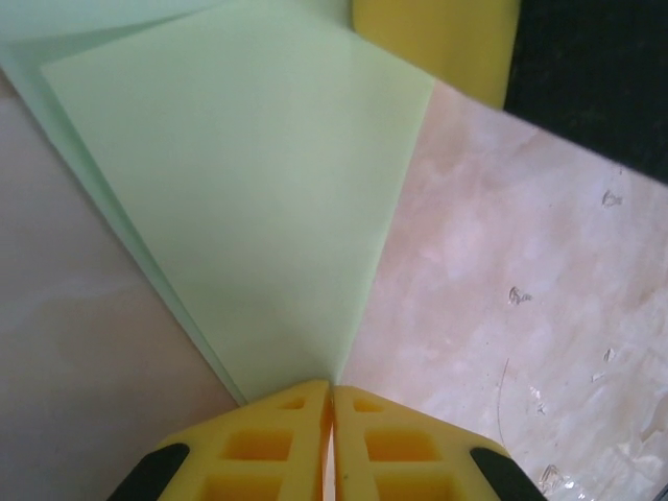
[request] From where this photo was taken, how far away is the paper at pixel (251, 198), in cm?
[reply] 7.4
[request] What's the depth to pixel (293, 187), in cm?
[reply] 7.8
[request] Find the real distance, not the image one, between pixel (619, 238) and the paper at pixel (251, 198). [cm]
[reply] 14.5
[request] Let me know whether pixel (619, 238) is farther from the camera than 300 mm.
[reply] Nope.
